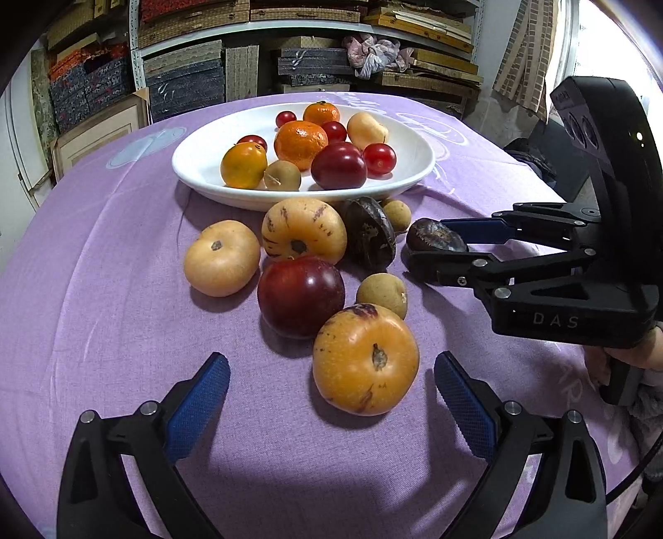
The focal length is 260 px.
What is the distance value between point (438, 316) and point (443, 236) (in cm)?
5.1

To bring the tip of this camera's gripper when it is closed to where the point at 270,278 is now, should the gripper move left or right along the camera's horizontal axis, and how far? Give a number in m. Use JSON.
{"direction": "left", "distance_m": 0.027}

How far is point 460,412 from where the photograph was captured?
7.9 centimetres

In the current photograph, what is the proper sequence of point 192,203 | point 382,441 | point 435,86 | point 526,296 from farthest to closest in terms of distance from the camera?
point 435,86
point 192,203
point 382,441
point 526,296

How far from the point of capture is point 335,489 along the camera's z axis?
0.084 metres

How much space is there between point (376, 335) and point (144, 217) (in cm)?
22.7

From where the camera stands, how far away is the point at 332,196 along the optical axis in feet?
0.468

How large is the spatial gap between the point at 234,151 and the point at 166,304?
4.66 inches

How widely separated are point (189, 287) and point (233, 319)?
4.1cm

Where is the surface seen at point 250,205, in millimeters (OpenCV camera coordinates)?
(-54, -50, 156)

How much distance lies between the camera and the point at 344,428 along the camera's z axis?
103 mm

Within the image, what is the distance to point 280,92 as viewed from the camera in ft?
3.376

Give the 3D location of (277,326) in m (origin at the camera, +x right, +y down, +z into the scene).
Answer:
(-0.025, 0.020, 0.111)

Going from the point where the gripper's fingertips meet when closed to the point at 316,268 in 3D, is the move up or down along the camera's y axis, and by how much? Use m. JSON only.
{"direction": "up", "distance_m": 0.041}

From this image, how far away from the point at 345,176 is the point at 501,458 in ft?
0.573

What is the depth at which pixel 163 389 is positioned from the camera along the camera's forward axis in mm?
102

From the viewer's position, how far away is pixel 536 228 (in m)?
0.127

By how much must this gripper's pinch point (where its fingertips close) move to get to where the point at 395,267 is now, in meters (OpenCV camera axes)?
(0.041, -0.044, 0.032)

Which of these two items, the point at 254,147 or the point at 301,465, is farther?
the point at 254,147

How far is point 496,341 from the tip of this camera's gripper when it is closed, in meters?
0.103

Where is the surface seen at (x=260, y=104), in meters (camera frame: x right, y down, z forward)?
(-0.156, -0.381, 0.432)

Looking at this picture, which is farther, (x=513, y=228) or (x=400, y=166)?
(x=400, y=166)

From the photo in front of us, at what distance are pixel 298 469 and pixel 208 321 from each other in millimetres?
91

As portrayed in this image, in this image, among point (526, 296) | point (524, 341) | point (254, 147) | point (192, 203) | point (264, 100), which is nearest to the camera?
point (526, 296)

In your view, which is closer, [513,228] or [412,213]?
[513,228]

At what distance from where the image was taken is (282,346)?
0.125m

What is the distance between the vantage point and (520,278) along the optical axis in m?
0.094
